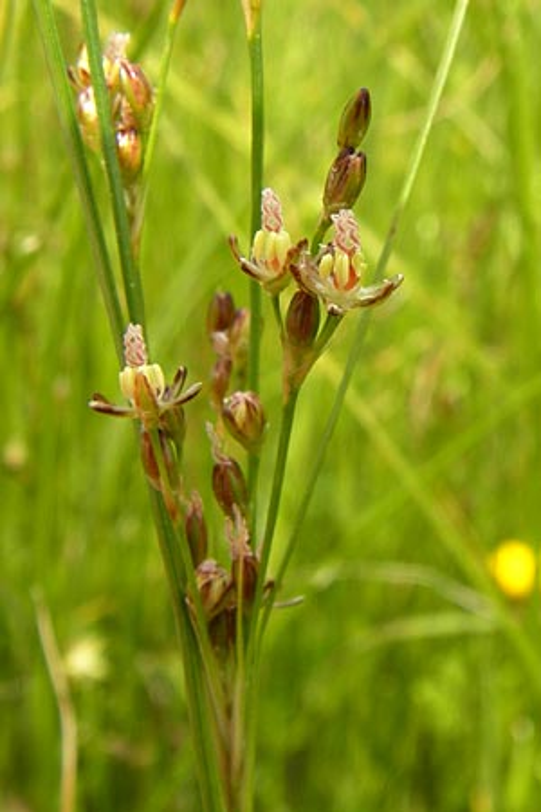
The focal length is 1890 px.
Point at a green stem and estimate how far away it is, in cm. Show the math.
Pixel: (255, 226)
Edge pixels: (255, 540), (258, 17)
Apparent size = √((258 − 255)² + (540 − 17)²) = 523 px
Real size ≈ 3.1 cm
Distance = focal length × real size / apparent size = 1890 × 3.1 / 523 = 11.2 cm
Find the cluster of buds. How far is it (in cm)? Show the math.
Pixel: (334, 255)
Edge pixels: (291, 352), (363, 89)
Apparent size = √((363 − 291)² + (352 − 89)²) = 273 px
Real size ≈ 1.6 cm
Distance = focal length × real size / apparent size = 1890 × 1.6 / 273 = 11.1 cm
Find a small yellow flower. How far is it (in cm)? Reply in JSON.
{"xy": [267, 248], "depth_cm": 10.9}
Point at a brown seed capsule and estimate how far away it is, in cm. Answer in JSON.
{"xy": [197, 529], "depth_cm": 11.4}
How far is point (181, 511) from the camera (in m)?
0.111
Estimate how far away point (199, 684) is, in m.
0.115
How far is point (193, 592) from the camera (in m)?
0.110
